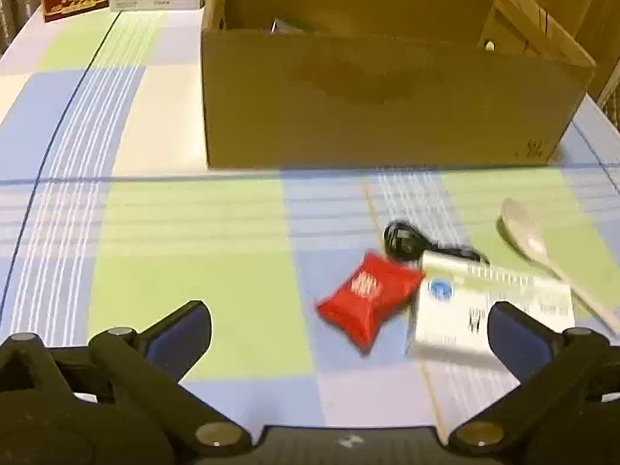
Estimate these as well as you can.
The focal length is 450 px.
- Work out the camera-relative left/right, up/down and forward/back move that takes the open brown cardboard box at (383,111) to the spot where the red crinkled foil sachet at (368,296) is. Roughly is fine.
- 1 centimetre left, then 14 centimetres down, then 6 centimetres back
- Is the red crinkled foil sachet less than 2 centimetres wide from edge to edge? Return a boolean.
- False
